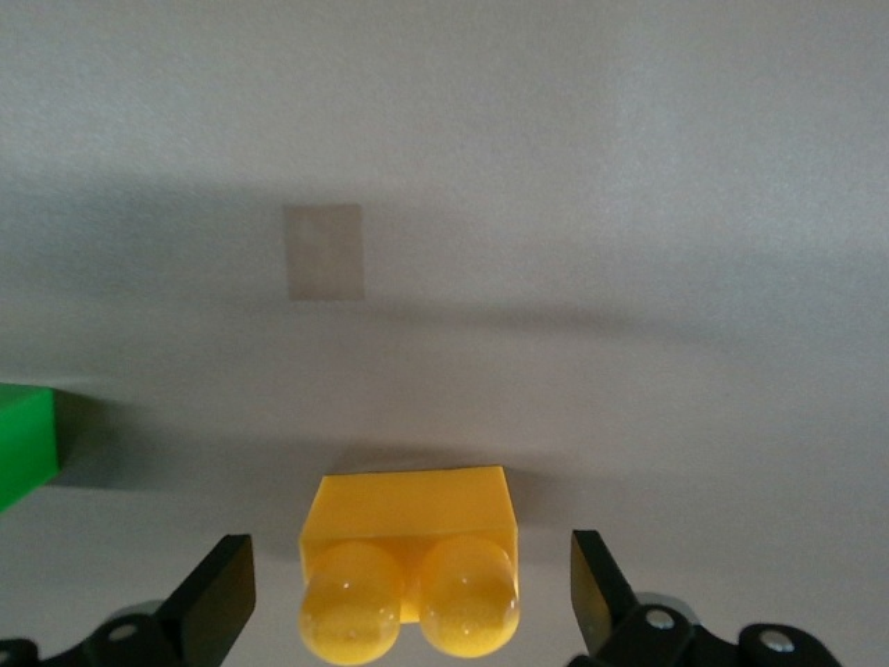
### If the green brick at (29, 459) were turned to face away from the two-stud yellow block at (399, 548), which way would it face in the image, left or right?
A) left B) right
A)

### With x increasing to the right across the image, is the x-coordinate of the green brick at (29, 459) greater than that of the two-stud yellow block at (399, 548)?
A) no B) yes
A)

